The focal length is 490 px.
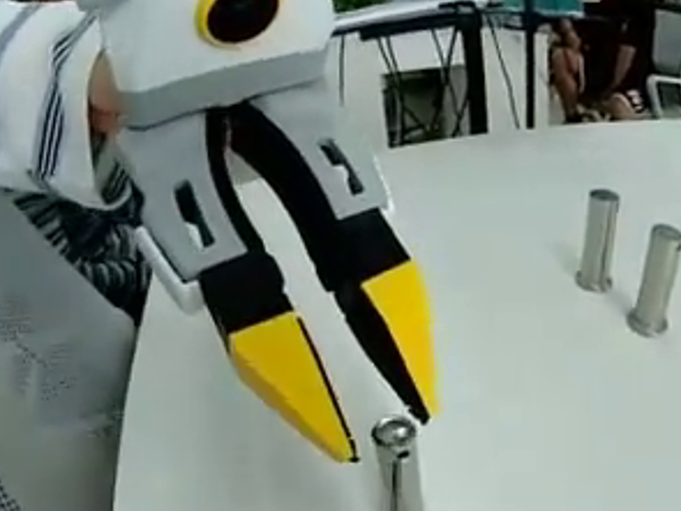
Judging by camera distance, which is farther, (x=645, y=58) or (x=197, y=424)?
(x=645, y=58)

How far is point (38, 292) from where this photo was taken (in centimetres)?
28.1

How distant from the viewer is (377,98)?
1970 millimetres

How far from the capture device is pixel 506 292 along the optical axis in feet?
0.997

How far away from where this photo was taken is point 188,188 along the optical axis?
0.505 feet

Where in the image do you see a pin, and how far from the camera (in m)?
(400, 472), 0.144 m

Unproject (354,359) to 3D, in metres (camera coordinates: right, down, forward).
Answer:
(0.008, 0.058, 0.271)

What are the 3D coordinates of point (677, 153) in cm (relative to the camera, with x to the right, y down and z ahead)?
(41.6, -14.7, 50.5)

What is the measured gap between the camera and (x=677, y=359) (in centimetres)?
22.4

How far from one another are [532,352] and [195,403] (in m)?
0.191

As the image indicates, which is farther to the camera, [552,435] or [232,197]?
[552,435]

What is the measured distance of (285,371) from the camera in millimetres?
134

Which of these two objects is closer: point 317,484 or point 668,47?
point 317,484

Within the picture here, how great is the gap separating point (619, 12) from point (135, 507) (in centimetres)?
232.2

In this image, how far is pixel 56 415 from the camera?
0.247 metres

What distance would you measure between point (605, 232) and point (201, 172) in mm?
236

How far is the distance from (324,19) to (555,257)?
254 mm

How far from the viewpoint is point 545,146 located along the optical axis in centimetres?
54.3
